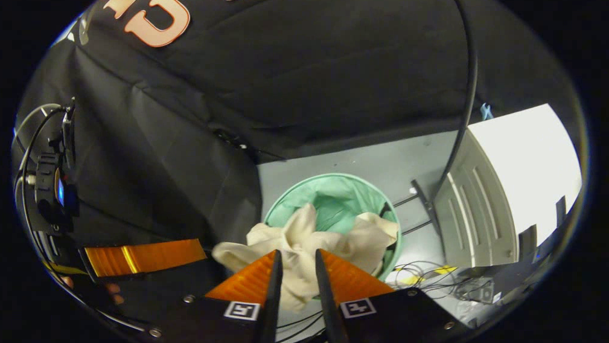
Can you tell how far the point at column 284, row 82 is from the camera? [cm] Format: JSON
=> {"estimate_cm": 74.9}
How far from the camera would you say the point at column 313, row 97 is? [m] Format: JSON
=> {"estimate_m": 0.827}
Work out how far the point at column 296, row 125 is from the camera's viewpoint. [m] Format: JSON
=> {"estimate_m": 0.997}
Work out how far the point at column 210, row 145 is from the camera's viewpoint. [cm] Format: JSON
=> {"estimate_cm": 97.6}
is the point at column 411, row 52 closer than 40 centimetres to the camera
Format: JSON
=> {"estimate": false}
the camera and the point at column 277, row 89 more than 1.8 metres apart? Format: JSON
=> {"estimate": false}
